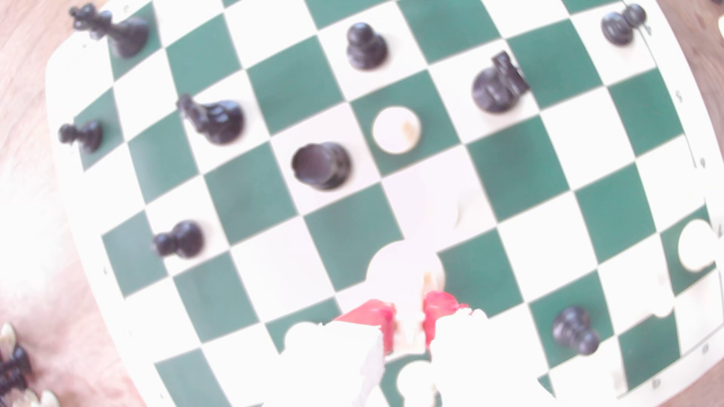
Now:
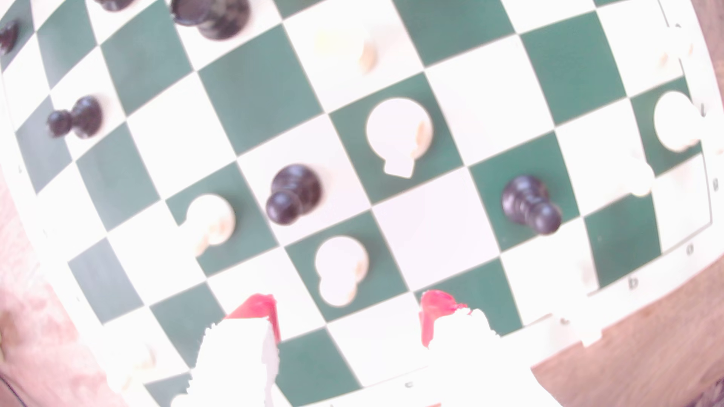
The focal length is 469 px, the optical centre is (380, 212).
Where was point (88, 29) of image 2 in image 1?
[188, 155]
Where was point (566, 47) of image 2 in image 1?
[608, 197]
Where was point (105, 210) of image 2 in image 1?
[201, 325]
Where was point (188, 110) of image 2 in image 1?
[292, 249]
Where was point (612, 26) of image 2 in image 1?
[648, 172]
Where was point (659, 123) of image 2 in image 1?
[682, 249]
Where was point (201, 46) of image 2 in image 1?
[306, 192]
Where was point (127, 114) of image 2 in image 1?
[231, 244]
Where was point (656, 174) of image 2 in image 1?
[676, 294]
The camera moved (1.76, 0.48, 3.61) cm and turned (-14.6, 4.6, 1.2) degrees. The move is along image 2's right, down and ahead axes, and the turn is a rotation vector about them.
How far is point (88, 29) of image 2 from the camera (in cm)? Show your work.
Match in image 1: (188, 155)
Lens distortion: too large to triangulate
Depth ~ 14.4 cm
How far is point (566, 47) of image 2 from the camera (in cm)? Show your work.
Match in image 1: (608, 197)
Lens distortion: too large to triangulate
Depth ~ 15.1 cm
